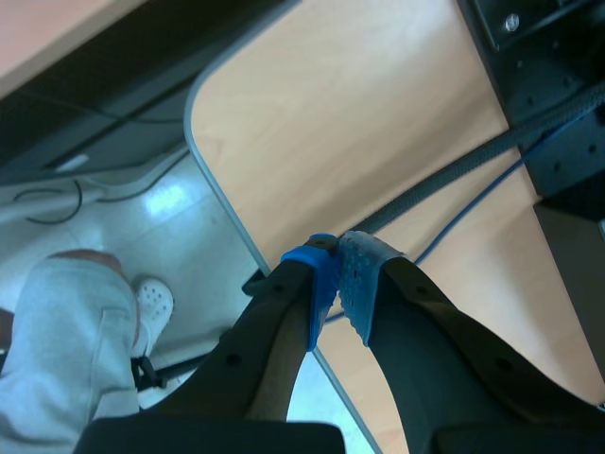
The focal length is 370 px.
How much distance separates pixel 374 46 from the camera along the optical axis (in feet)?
0.97

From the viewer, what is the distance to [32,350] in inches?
22.27

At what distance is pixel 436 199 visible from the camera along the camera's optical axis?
1.053 feet

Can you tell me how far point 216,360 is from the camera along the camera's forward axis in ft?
0.22

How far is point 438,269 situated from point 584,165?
0.15m

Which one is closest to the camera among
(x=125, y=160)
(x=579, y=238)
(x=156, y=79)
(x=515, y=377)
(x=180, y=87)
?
(x=515, y=377)

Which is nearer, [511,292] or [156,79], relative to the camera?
[511,292]

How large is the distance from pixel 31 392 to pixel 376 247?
66.7 centimetres

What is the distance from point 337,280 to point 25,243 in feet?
4.44

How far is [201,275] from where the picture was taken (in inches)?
45.63

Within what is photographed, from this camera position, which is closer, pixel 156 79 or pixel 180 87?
pixel 156 79

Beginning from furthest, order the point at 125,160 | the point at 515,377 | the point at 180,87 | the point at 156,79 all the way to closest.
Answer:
the point at 125,160, the point at 180,87, the point at 156,79, the point at 515,377

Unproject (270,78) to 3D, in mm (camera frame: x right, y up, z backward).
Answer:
(-28, 127, -300)

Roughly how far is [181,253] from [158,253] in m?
0.07

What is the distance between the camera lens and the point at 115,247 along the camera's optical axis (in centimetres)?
114.8

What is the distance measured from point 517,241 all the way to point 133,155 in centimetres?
82.4

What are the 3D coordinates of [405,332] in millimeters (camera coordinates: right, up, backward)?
(24, -24, -89)

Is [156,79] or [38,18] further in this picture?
[156,79]

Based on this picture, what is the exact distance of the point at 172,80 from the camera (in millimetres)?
517

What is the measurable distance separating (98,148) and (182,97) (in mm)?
173

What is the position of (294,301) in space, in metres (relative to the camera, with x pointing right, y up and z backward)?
(-0.002, -0.016, -0.088)

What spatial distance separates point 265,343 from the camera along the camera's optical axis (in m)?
0.07

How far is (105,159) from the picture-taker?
752mm
